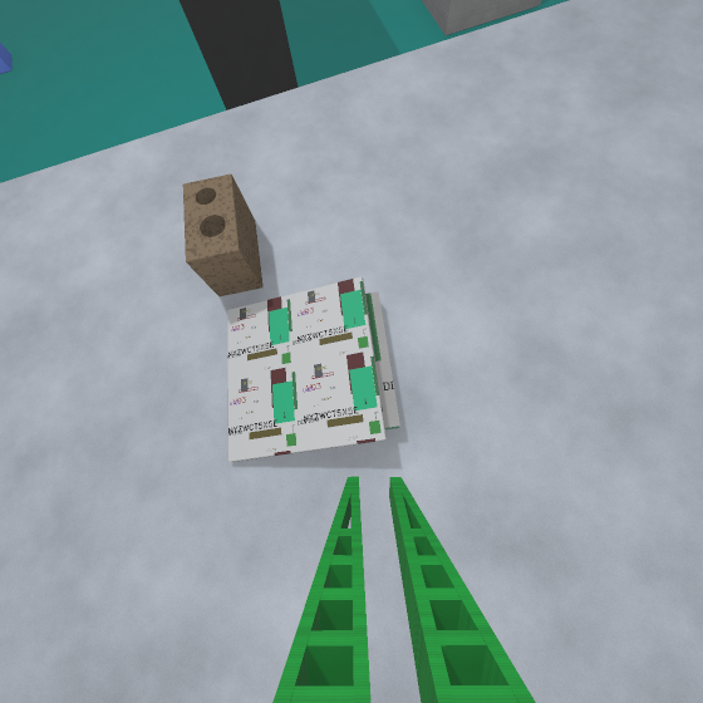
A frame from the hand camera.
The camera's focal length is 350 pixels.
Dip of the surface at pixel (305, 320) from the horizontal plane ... 11°
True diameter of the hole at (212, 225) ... 1.8 cm
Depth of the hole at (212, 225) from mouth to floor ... 1.2 cm
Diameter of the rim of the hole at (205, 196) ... 1.5 cm
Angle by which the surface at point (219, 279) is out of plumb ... 0°
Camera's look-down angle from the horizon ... 71°
